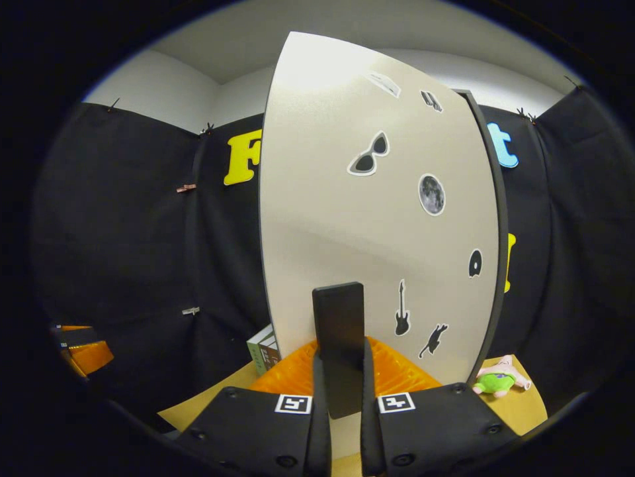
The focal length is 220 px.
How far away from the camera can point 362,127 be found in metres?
0.148

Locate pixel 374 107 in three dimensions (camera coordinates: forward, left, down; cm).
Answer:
(15.1, -4.7, -13.4)

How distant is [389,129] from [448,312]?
0.206m

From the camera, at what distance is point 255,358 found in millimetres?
358

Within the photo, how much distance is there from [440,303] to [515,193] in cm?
82.7

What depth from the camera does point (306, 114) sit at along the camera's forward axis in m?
0.135

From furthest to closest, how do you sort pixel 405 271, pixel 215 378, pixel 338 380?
pixel 215 378
pixel 405 271
pixel 338 380

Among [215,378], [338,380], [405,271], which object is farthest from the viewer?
[215,378]

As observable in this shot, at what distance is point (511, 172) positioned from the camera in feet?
1.809

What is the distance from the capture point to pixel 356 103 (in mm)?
146

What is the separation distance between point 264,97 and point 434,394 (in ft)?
4.275

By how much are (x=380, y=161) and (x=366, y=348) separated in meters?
0.156

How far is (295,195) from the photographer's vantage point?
0.134m

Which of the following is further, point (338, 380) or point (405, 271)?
point (405, 271)

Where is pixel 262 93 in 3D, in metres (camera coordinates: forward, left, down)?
(0.886, 0.335, -0.908)

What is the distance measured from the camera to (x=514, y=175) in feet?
1.805

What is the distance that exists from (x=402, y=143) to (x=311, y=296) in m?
0.160

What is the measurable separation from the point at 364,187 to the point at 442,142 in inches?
4.59

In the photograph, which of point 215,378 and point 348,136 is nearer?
point 348,136

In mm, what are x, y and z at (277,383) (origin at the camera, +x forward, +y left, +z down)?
(84, 24, 85)

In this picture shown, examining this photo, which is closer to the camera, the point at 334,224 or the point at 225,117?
the point at 334,224

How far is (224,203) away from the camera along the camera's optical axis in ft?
2.736

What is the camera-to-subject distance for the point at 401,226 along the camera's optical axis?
156mm
